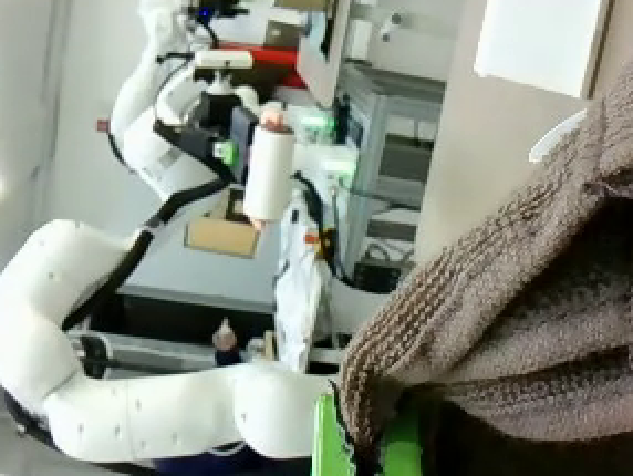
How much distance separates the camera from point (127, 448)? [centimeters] 105.0 cm
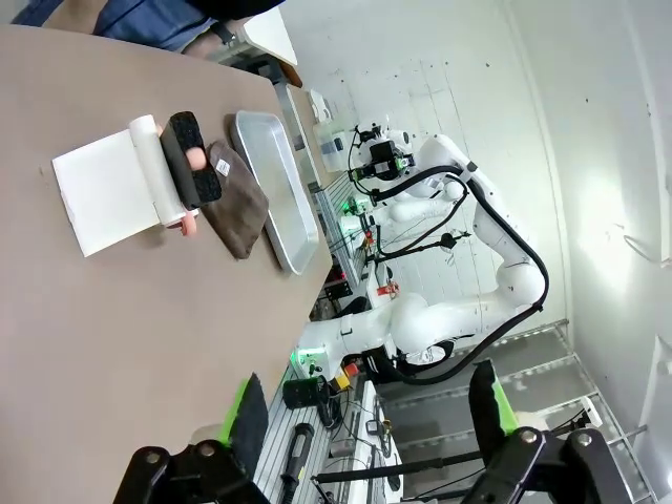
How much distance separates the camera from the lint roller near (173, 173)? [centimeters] 33.4 cm
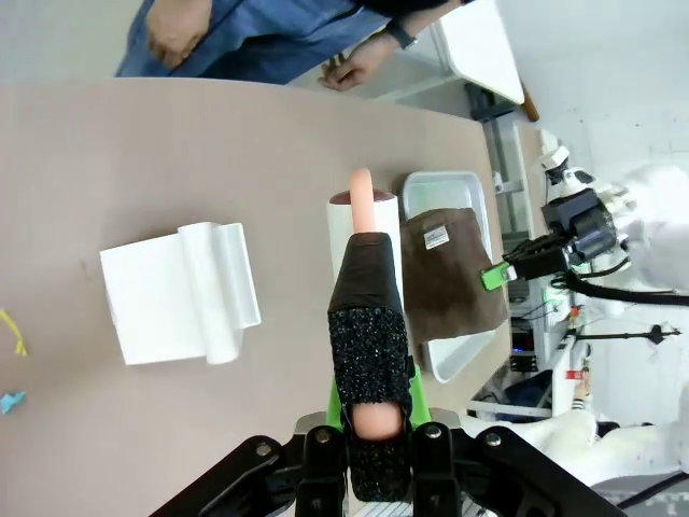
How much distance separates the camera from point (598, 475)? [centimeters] 59.9 cm
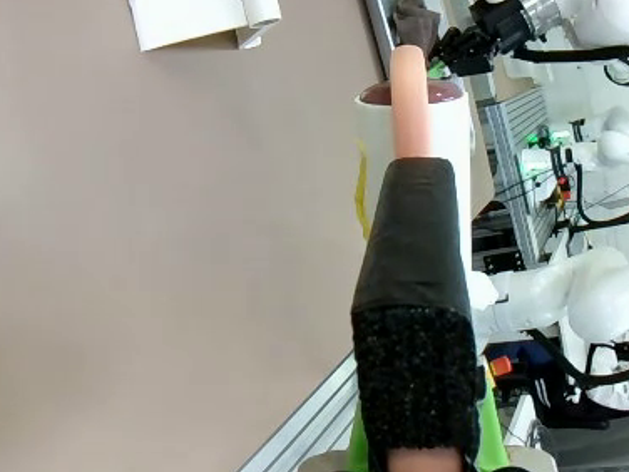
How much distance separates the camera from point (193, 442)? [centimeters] 44.0 cm
